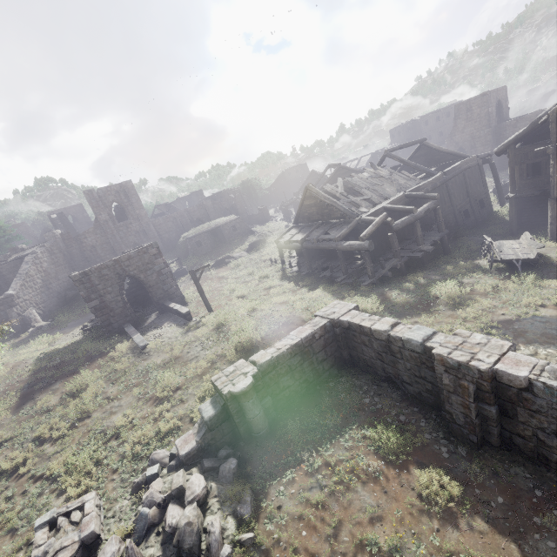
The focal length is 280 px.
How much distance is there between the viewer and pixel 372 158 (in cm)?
5200

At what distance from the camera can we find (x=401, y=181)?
22.5m

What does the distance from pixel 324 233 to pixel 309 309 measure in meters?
7.54

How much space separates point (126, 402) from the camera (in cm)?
1241

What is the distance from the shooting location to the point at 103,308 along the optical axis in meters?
19.6

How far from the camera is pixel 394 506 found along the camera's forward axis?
20.6 feet

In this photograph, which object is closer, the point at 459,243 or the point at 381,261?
the point at 381,261

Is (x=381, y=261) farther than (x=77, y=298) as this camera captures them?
No

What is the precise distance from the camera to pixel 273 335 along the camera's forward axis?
559 inches

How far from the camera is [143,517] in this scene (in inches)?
273

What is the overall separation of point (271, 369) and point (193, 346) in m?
6.93

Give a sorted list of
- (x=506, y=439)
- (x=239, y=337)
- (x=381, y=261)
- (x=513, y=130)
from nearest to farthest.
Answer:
(x=506, y=439) → (x=239, y=337) → (x=381, y=261) → (x=513, y=130)

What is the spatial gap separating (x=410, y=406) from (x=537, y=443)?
3041 mm

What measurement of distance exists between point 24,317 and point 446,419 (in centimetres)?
3435

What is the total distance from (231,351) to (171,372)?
9.52ft

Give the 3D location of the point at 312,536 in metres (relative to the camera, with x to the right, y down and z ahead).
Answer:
(0.76, 5.67, 6.12)

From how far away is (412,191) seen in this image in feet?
68.6

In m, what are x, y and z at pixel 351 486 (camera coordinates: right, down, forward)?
(1.80, 5.17, 6.91)

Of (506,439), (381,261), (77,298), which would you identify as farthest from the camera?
(77,298)

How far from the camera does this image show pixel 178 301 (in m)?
22.7

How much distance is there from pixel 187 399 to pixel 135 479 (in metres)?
3.41

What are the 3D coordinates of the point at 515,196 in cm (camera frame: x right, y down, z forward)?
(1609, -558, 1889)

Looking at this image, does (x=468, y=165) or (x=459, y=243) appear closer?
(x=459, y=243)
